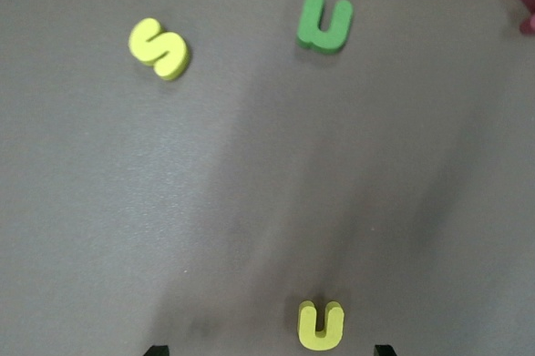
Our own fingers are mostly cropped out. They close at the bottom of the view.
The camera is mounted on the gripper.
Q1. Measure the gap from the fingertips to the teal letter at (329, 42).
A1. 14.9 cm.

